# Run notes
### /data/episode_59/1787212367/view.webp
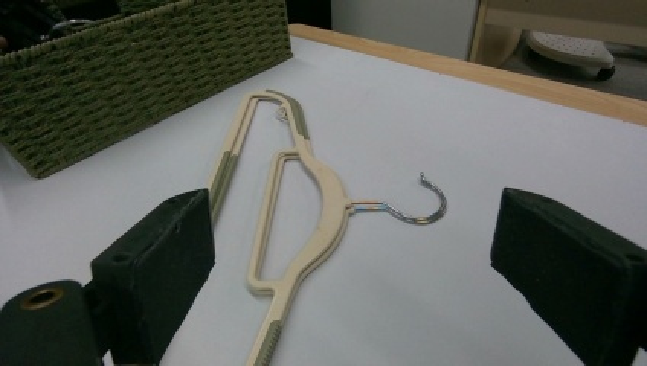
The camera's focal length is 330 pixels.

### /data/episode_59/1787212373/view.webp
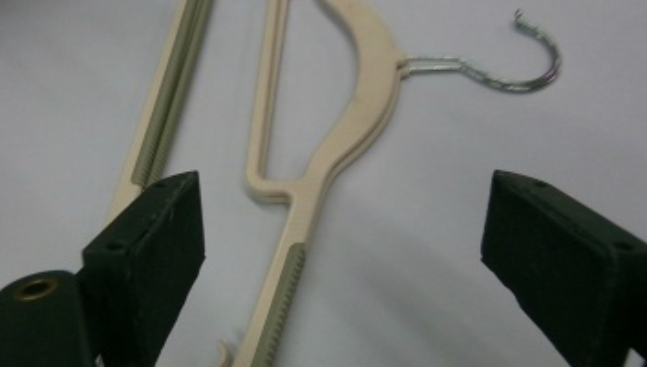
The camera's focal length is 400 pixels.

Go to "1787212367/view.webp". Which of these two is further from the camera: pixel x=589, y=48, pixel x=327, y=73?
pixel x=589, y=48

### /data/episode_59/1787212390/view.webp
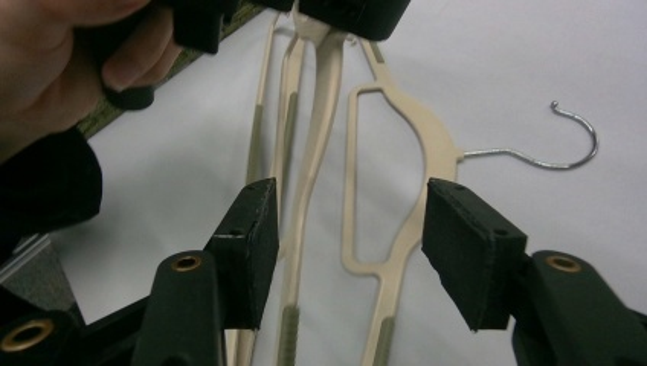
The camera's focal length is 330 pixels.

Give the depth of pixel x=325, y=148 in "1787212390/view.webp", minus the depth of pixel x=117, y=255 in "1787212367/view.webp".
176mm

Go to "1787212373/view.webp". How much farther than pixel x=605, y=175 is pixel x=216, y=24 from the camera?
roughly 68mm

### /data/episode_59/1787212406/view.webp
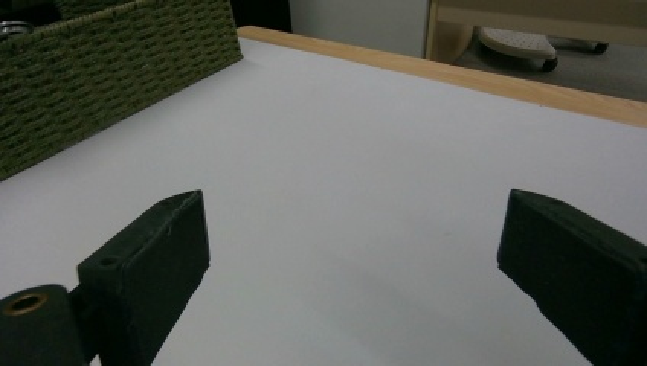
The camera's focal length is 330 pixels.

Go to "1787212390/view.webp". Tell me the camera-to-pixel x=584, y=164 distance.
roughly 190mm

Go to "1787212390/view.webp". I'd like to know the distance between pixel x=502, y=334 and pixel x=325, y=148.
roughly 152mm

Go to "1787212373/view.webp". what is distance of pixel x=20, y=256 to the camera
roughly 170mm

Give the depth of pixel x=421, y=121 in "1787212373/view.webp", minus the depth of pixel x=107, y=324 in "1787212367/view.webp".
129mm

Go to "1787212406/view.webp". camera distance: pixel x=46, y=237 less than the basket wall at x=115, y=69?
yes

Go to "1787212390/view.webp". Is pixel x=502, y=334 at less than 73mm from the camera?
no

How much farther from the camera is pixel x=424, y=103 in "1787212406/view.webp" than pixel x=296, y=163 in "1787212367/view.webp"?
56mm

